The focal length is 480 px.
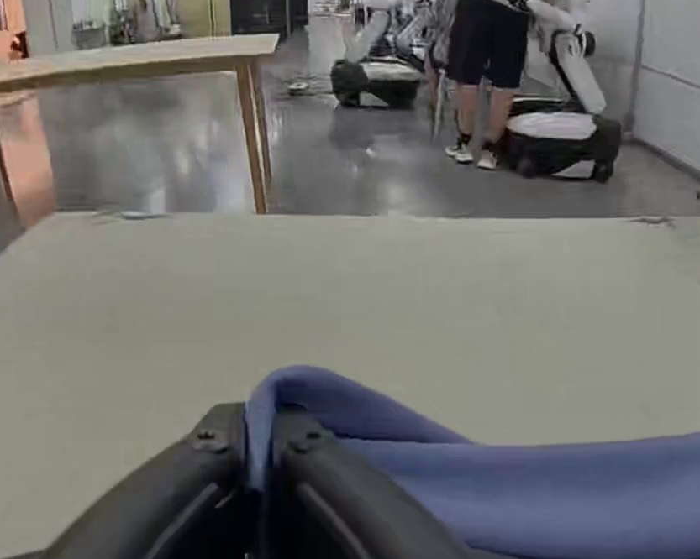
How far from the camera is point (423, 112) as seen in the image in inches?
142.63

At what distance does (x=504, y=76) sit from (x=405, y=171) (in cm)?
74.7

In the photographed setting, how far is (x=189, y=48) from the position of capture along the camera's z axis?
1.661m

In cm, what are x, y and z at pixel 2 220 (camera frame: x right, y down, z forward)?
(-173.7, -24.8, 196.1)

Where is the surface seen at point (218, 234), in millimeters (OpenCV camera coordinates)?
(-280, -94, 997)

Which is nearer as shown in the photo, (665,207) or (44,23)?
(665,207)

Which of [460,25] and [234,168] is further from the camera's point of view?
[234,168]

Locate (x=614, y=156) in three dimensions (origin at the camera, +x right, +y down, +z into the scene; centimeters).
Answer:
(149.4, -60.9, 237.5)

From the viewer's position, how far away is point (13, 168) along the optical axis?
2685 millimetres

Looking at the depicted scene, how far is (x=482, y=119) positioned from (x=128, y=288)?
7.360 feet

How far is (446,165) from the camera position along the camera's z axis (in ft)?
8.753

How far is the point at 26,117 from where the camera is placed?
3.921 metres

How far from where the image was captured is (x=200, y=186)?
2.409 metres

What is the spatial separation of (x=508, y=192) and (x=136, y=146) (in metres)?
2.487

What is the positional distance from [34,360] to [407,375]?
56.4cm

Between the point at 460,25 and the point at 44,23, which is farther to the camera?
the point at 44,23

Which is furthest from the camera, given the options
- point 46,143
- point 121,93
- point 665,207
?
point 121,93

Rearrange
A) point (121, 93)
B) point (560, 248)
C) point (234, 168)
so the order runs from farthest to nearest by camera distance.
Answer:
point (121, 93) → point (234, 168) → point (560, 248)

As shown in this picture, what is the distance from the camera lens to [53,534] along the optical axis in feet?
1.347

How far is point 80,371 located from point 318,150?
2444mm

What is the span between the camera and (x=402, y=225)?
1056 mm

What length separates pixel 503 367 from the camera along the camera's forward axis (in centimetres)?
68.4

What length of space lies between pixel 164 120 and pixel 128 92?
161.6cm
